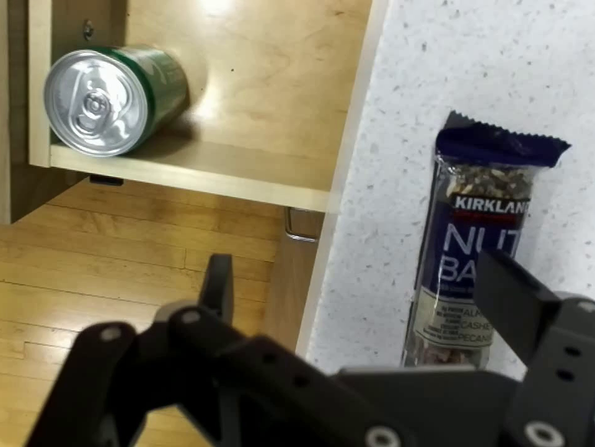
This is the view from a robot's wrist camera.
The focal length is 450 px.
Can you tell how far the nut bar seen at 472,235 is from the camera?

It's 185 millimeters away.

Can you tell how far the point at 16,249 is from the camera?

It's 1110 millimeters away.

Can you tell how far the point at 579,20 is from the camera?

It's 177 millimeters away.

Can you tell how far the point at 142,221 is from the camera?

It's 1092 millimeters away.

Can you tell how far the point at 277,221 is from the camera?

It's 1102 millimeters away.

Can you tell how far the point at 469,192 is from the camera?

It's 182 millimeters away.

